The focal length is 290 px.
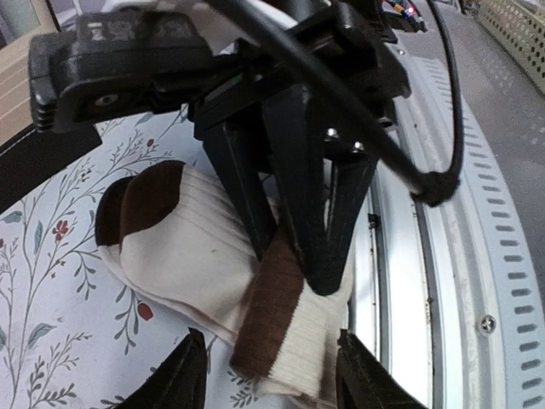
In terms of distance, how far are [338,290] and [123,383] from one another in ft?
0.37

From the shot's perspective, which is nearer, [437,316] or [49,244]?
[437,316]

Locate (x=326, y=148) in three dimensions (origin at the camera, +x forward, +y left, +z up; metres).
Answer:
(0.119, -0.024, 0.022)

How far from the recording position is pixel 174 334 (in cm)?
12.6

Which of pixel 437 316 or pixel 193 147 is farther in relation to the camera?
pixel 193 147

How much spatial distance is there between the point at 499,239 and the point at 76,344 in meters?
0.26

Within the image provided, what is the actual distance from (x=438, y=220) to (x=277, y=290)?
4.49 inches

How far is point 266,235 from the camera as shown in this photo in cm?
12.1

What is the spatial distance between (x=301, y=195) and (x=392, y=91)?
0.206 ft

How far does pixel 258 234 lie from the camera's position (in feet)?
0.39

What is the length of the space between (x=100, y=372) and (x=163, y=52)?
0.15 meters

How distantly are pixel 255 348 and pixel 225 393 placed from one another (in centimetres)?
4.5

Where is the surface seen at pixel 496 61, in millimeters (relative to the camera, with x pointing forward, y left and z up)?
(285, -314, 192)

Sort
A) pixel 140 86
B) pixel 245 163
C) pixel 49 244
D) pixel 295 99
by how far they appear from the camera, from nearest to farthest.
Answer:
1. pixel 140 86
2. pixel 295 99
3. pixel 245 163
4. pixel 49 244

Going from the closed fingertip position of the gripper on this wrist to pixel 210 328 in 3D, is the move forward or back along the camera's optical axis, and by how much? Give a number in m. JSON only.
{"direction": "forward", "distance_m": 0.034}

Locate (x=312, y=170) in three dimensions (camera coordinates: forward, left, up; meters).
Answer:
(0.097, -0.014, 0.010)

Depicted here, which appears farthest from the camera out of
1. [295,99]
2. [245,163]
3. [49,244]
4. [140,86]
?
[49,244]

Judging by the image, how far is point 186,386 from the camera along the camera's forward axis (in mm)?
71

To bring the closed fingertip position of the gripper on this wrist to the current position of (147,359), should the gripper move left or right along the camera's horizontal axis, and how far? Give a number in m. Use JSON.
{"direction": "left", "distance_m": 0.060}

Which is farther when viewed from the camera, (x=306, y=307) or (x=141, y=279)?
(x=141, y=279)

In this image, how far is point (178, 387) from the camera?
0.212 feet

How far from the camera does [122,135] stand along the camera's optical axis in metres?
0.21

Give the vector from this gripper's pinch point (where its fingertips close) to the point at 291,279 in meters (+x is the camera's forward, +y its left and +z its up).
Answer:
(0.011, -0.008, 0.023)

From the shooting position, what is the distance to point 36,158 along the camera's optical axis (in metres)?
0.17

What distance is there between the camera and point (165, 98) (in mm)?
78

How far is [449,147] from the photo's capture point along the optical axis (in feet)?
0.62

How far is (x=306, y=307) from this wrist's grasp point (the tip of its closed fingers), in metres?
0.02
